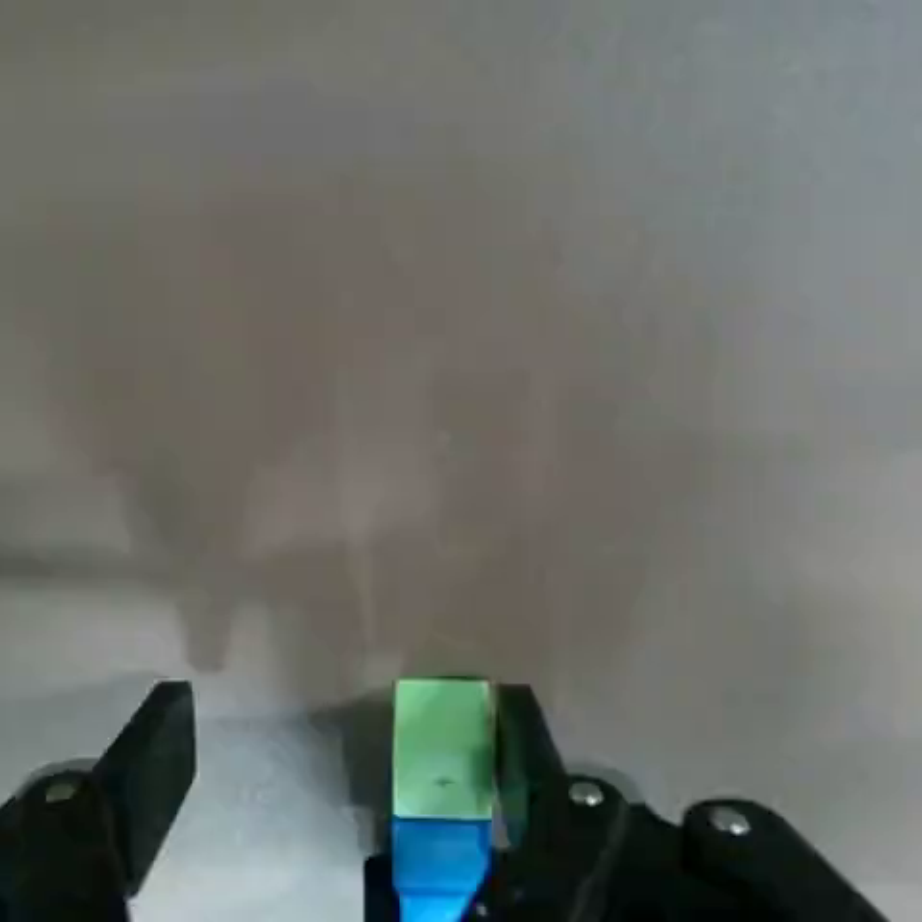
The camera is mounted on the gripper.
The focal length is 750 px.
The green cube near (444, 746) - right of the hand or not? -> yes
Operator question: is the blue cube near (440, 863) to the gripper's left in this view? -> no
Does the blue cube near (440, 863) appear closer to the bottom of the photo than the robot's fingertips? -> yes
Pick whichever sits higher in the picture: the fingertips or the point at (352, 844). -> the fingertips
